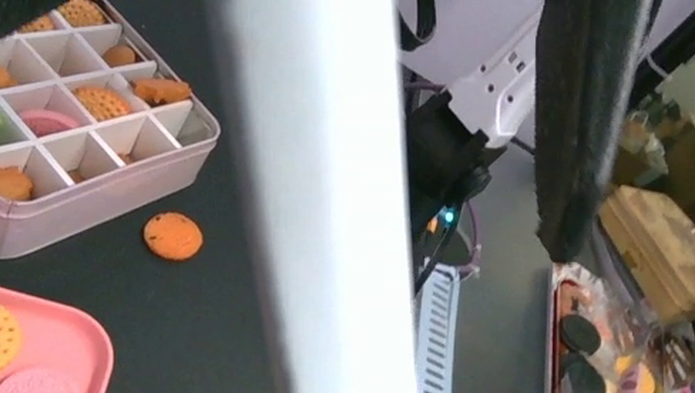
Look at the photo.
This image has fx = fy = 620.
[request] Tell me if the spot at pixel (511, 332) is nearer to the camera than 0.3 m. (Y/N)
[reply] N.
[request] i need the depth for the spot at pixel (83, 188)
[reply] About 0.41 m from the camera.
[request] I want to know how far the spot at pixel (175, 279) is from the camera.
[reply] About 0.46 m.
[request] What's the spatial distance between the spot at pixel (37, 239) and the spot at pixel (83, 188)?
[reply] Just about 0.04 m.
[request] If I drew a straight line from the spot at pixel (681, 238) to the spot at pixel (511, 332), how long would it be?
[reply] Roughly 0.37 m.
[request] is the camera less than 1.3 m away from the spot at pixel (681, 238)
(Y/N)
[reply] Y.
[request] ok so the spot at pixel (37, 239) and the spot at pixel (476, 90), which one is further away from the camera in this shot
[reply] The spot at pixel (476, 90) is more distant.
